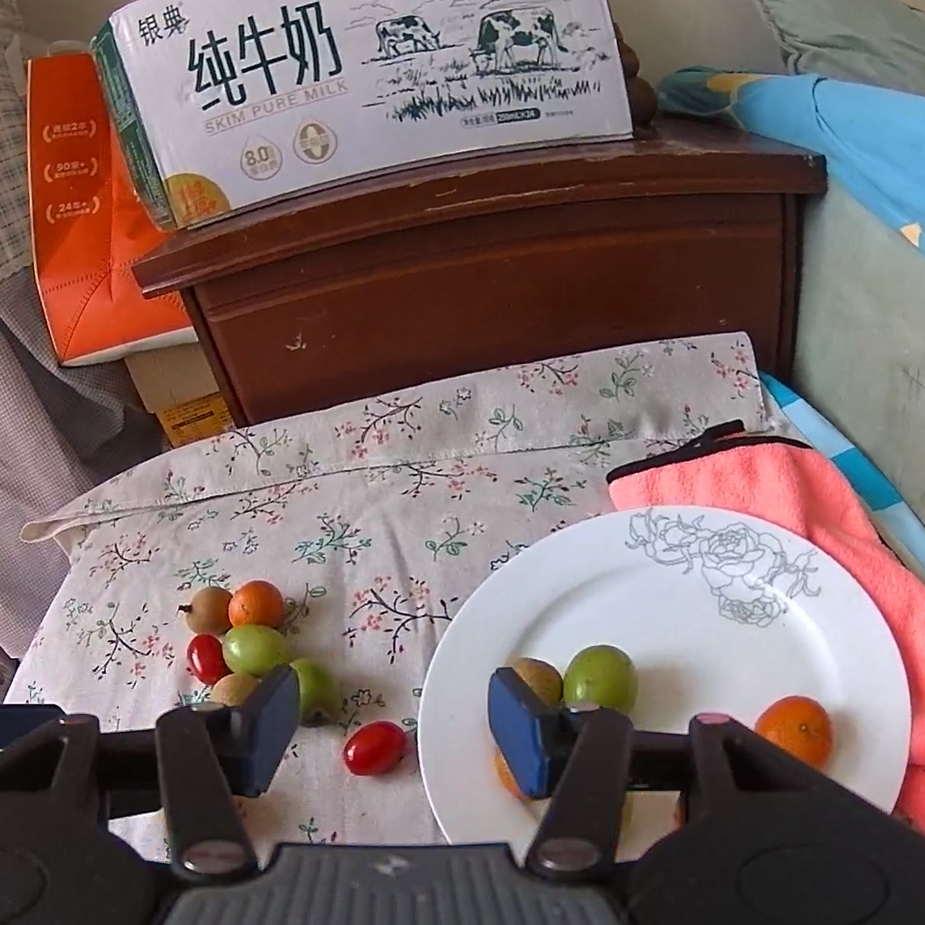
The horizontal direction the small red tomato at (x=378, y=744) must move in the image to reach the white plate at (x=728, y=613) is right.
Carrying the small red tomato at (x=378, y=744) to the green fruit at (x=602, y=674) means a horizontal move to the right in the frame.
